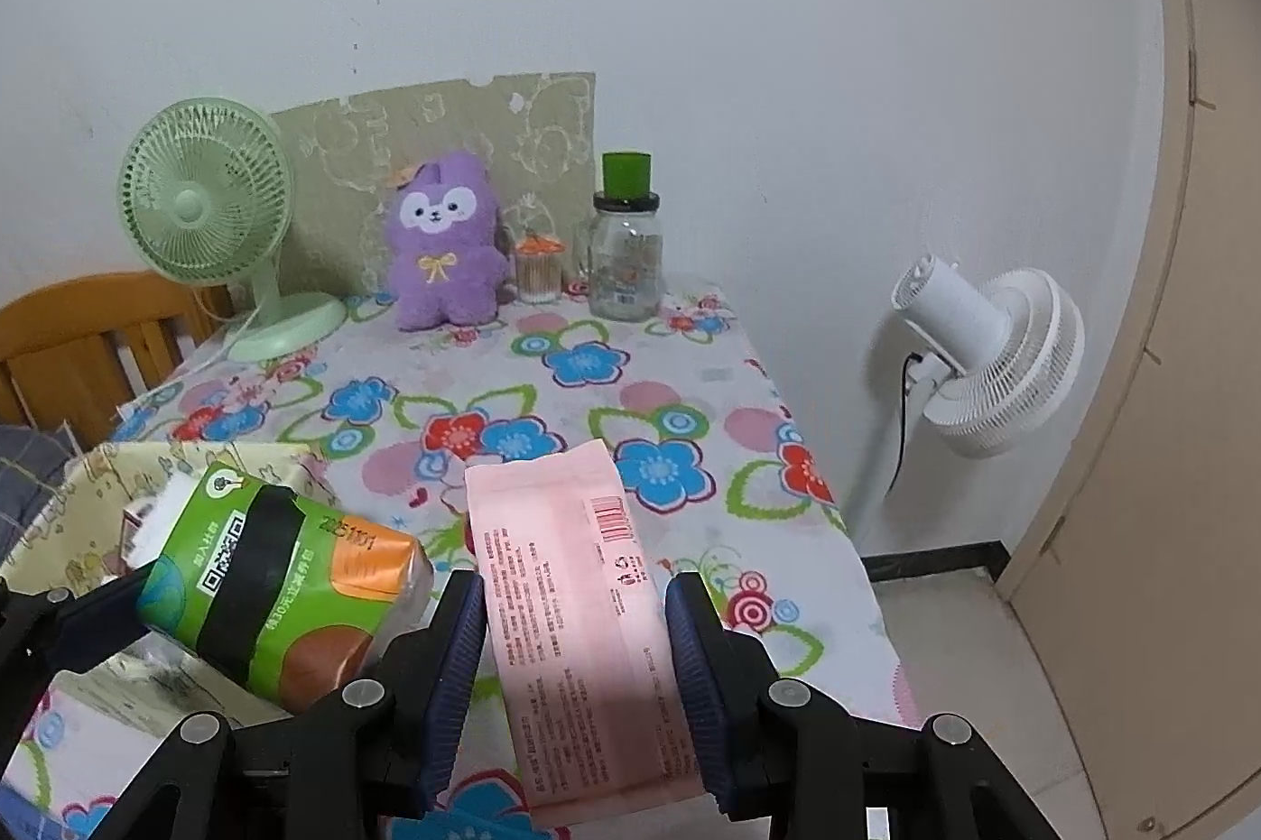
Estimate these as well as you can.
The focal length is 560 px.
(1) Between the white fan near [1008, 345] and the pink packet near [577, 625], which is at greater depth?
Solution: Of the two, the white fan near [1008, 345] and the pink packet near [577, 625], the farther is the white fan.
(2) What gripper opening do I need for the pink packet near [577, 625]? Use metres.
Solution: The physical width of the pink packet near [577, 625] comes out to 0.037 metres.
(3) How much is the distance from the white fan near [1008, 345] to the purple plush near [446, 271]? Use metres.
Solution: A straight line from the white fan near [1008, 345] to the purple plush near [446, 271] would be 0.697 metres long.
